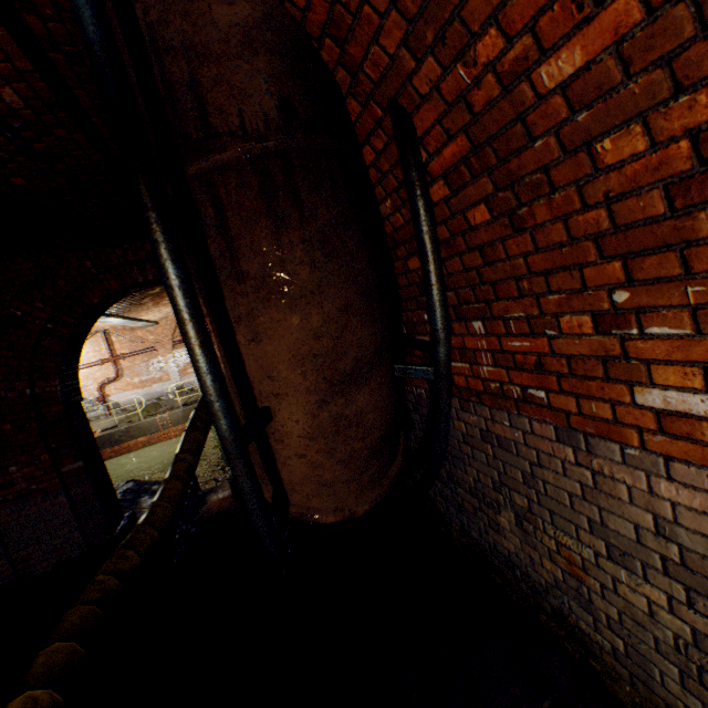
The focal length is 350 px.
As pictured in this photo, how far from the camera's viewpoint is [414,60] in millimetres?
1308

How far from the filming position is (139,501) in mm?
7270

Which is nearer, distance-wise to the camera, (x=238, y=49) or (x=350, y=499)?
(x=238, y=49)

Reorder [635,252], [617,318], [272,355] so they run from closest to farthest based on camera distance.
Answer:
[635,252] < [617,318] < [272,355]

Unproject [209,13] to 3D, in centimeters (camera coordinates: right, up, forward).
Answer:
(-54, 128, 133)

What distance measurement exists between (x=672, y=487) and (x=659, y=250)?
867 millimetres

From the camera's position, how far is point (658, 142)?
3.09 feet

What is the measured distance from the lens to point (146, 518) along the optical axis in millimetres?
5211

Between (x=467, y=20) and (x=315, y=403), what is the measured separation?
1491mm

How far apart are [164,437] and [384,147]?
734 inches

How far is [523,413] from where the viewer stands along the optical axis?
1.90 meters

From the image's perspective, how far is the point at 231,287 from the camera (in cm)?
153

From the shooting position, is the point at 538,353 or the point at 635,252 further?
the point at 538,353

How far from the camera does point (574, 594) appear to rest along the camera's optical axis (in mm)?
1970

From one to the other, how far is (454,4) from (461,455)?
2.48m

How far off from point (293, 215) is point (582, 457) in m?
1.68

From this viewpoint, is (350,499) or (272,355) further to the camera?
(350,499)

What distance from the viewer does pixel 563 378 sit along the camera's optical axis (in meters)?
1.58

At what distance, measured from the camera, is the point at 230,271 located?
4.96 feet

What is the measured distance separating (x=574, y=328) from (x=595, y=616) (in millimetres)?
1601

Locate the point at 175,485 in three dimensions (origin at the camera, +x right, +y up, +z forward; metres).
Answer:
(-2.92, -2.14, 5.78)

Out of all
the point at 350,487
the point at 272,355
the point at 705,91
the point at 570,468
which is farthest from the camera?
the point at 350,487

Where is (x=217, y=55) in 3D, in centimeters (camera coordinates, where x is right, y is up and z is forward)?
(-52, 114, 135)
